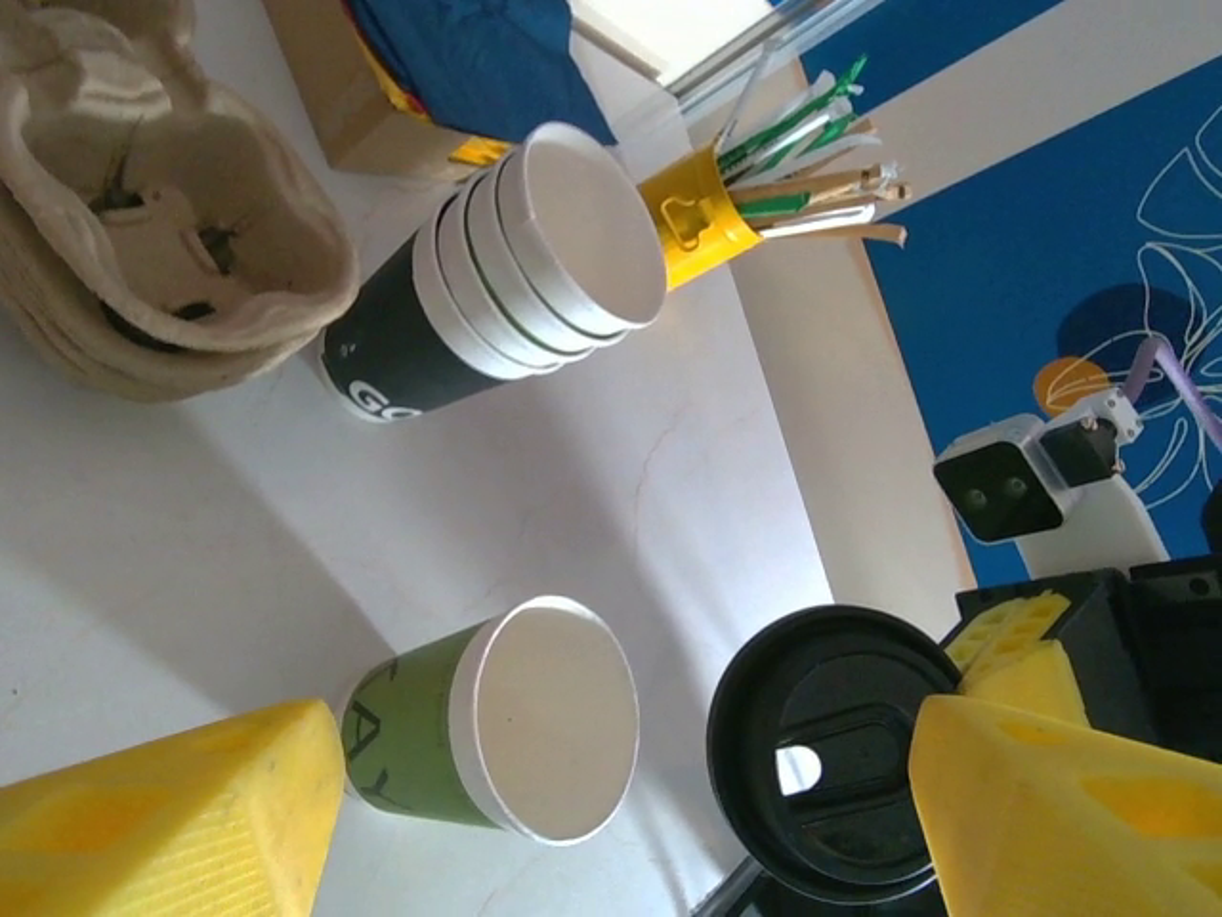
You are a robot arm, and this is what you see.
Which side edge of the image does the black lid at pixel (833, 682) manage to be nearer to than the green cup at pixel (503, 725), left or right?
right
Which is horizontally closer to the left edge of the image, the green cup at pixel (503, 725) or the black lid at pixel (833, 682)?
the green cup
